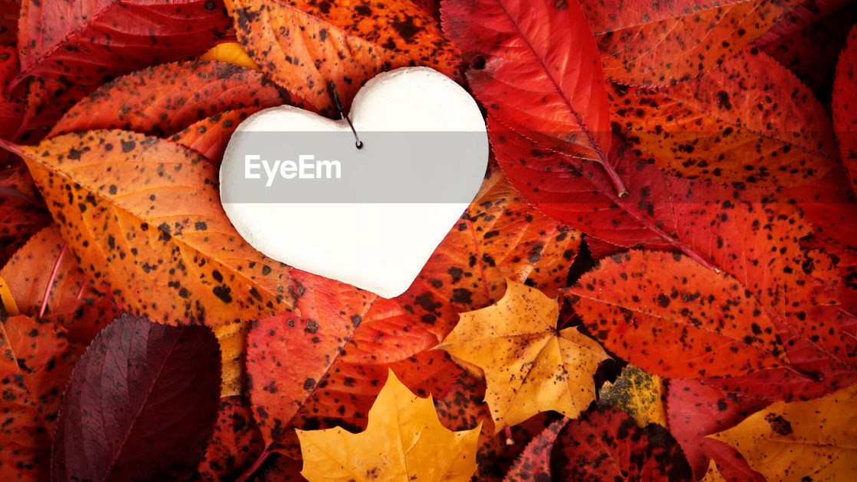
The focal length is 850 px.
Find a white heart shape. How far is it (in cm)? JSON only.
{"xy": [365, 185], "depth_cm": 22.9}
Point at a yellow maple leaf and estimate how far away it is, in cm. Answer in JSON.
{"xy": [527, 357], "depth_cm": 24.4}
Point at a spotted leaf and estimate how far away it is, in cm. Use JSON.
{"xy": [152, 228], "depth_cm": 22.5}
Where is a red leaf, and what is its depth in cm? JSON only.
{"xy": [528, 46], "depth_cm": 22.6}
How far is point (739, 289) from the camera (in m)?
0.240
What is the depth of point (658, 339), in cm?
24.2
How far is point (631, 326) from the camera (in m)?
0.242
